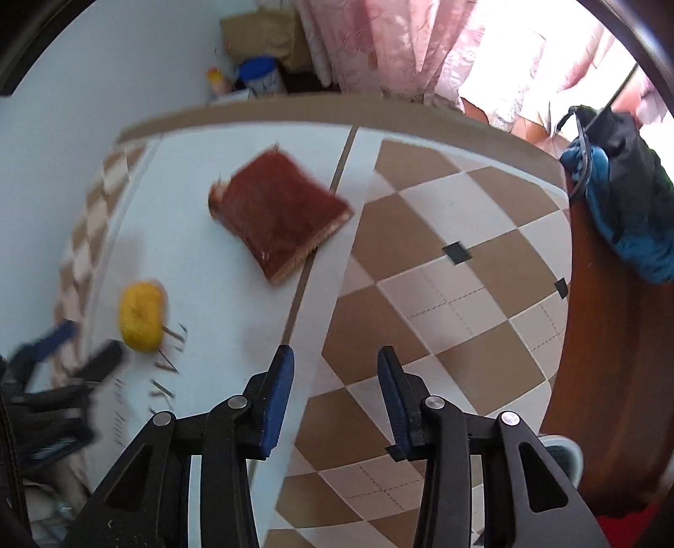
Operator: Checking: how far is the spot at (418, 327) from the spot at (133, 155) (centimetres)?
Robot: 36.3 centimetres
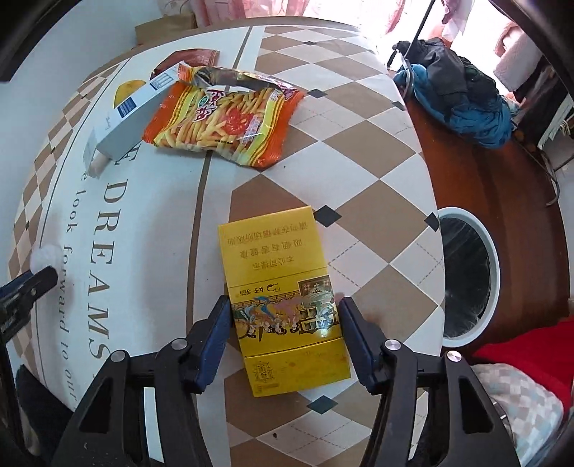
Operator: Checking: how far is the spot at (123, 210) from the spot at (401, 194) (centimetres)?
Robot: 21.0 centimetres
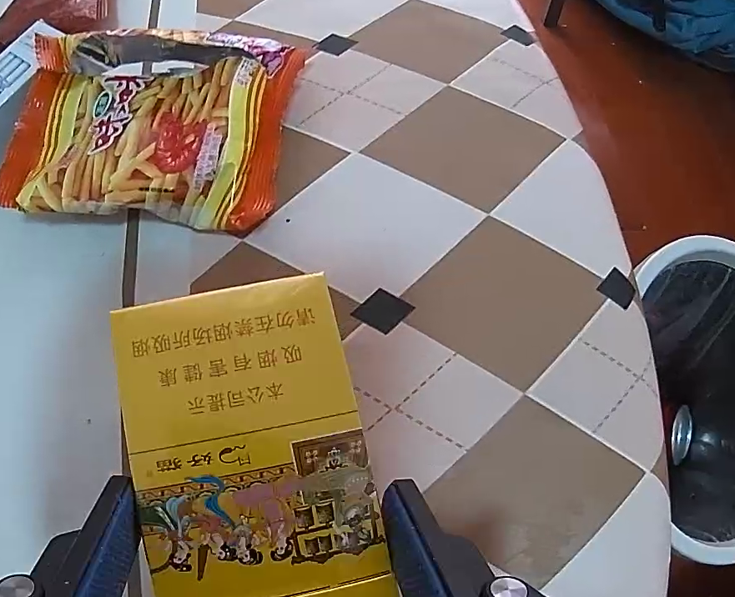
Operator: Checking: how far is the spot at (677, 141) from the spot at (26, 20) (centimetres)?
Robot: 88.9 centimetres
